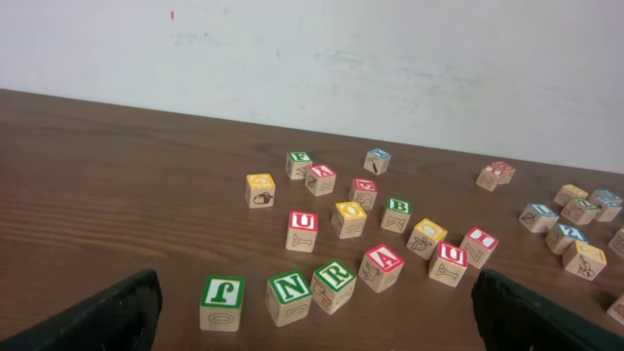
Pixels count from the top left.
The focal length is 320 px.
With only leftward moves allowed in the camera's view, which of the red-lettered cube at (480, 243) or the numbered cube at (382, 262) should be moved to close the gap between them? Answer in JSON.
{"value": "the red-lettered cube"}

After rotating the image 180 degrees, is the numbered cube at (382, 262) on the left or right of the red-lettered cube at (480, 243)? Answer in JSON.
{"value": "right"}

